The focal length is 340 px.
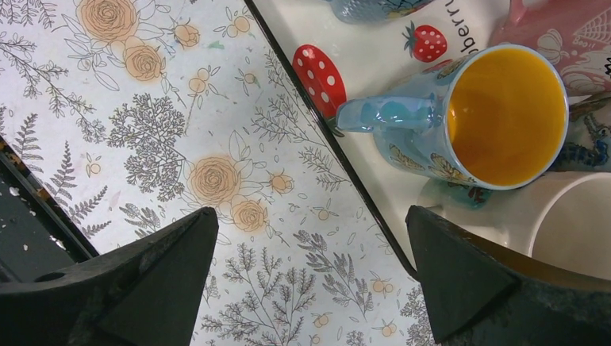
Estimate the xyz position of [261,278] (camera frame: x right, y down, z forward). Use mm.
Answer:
(-38, 92, 302)

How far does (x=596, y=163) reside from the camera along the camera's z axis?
22.8cm

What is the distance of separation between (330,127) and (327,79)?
0.04 m

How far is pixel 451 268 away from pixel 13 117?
0.31m

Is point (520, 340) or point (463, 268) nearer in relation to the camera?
point (520, 340)

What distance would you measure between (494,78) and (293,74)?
14.5 centimetres

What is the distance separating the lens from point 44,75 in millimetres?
256

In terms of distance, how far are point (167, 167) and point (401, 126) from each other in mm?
187

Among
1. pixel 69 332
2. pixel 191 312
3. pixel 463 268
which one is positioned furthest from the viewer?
pixel 191 312

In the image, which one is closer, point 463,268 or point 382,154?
point 463,268

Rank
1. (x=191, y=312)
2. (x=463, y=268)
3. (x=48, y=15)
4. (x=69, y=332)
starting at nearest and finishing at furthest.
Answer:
(x=69, y=332) < (x=463, y=268) < (x=191, y=312) < (x=48, y=15)

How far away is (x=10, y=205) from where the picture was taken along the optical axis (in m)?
0.26

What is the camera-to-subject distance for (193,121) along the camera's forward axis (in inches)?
10.94

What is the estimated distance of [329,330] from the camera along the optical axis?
319 mm

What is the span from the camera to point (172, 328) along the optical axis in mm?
105

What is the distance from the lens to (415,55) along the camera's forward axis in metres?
0.30

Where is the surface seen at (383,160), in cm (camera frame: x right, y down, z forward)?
(7.0, -1.1, 30.6)

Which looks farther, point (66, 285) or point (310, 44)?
point (310, 44)

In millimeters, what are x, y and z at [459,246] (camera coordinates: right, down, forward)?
(44, 21, 96)

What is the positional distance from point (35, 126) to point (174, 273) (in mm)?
232

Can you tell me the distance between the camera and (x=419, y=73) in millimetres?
254

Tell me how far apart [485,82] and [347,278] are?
0.657 ft

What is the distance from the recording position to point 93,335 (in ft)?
0.23
